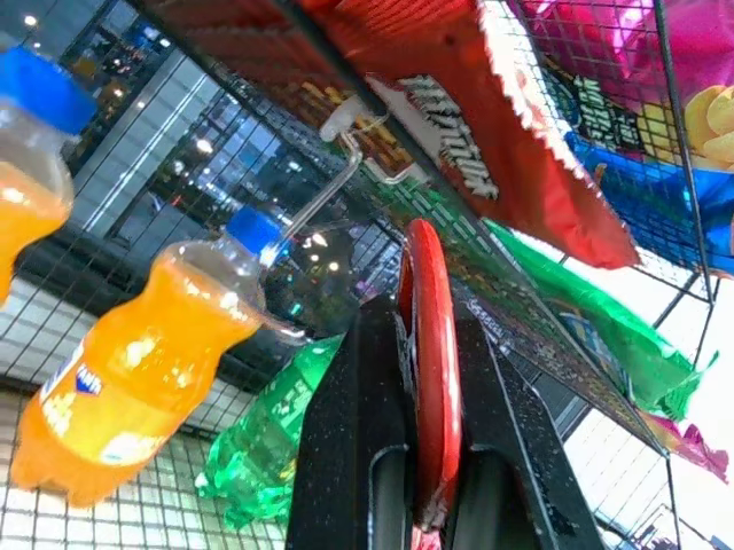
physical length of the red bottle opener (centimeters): 4.4
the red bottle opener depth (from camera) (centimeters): 6.1
